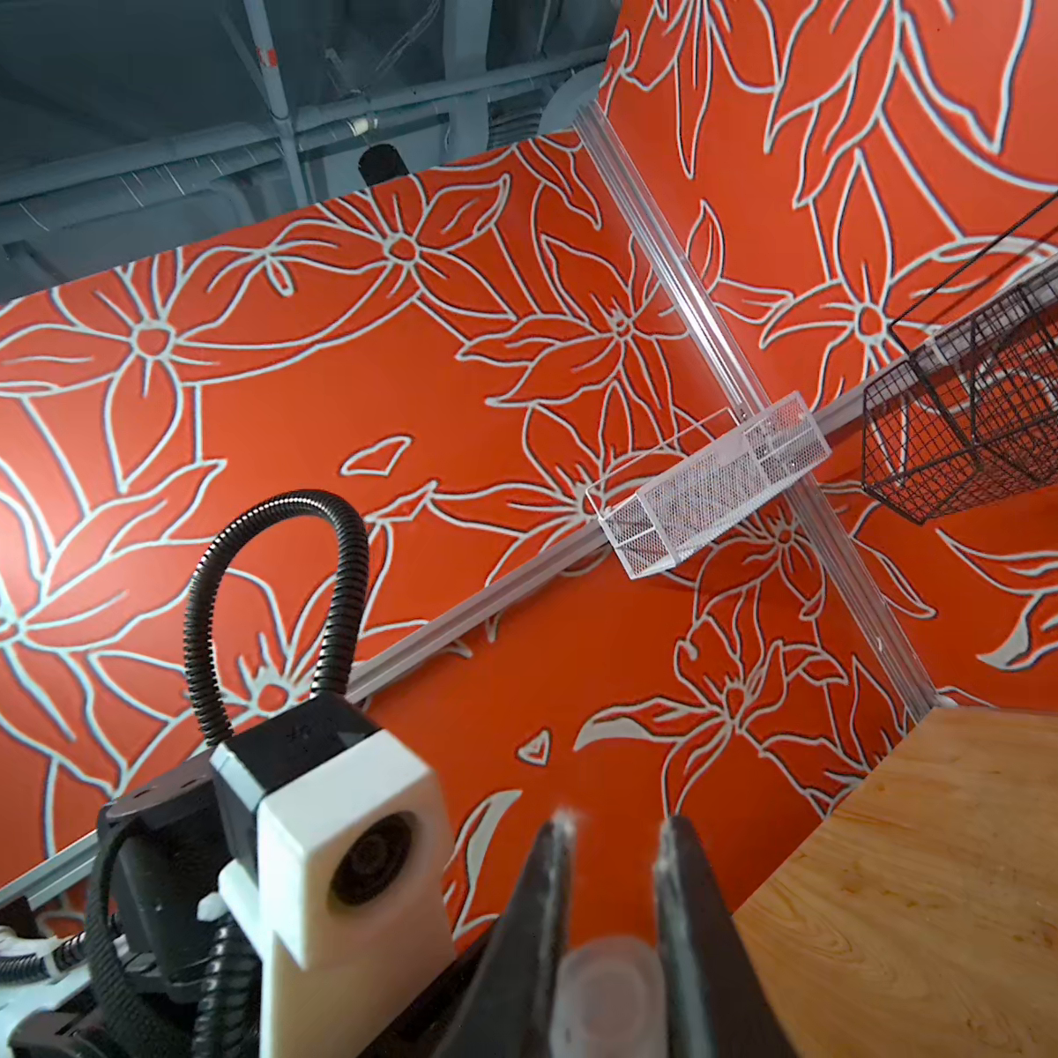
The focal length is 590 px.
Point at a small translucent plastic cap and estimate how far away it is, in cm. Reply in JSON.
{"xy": [604, 994], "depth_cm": 6.7}
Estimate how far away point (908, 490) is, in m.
0.69
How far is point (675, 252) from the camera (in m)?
0.87
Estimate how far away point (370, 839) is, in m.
0.12
